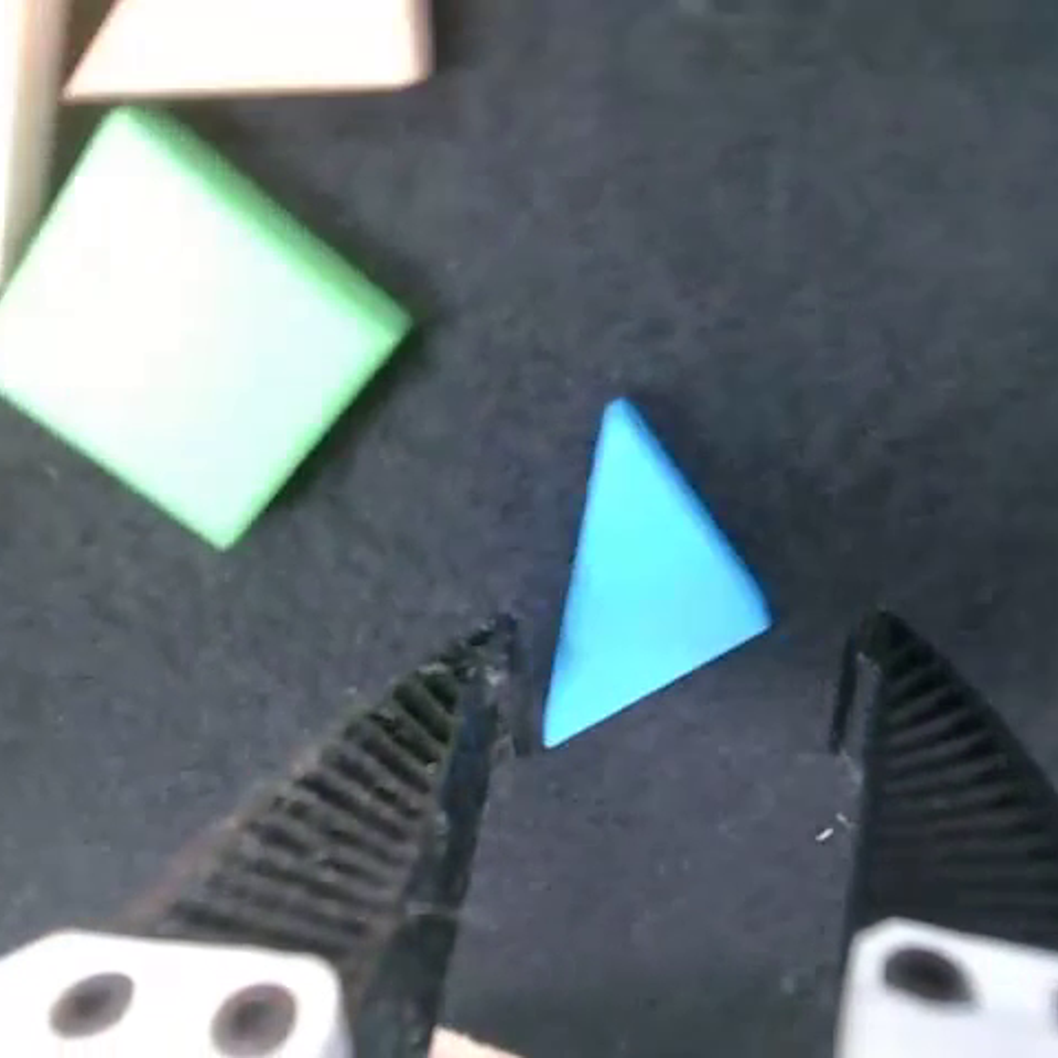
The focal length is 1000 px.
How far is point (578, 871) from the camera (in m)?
0.169
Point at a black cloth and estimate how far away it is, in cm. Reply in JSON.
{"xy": [1048, 267], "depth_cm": 12.3}
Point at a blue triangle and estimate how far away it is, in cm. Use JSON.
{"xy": [651, 578], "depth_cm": 13.8}
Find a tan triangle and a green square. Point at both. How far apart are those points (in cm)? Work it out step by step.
Tan triangle: at (250, 45), depth ≈ 10.3 cm
Green square: at (184, 333), depth ≈ 11.7 cm
Gap in the image plane ≈ 3.0 cm
Depth gap = 11.7 − 10.3 = 1.4 cm
Straight-line distance = √(gap in the image plane² + depth gap²) = √(3.0² + 1.4²) = 3.3 cm
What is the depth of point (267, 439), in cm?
12.2
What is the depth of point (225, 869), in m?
0.089
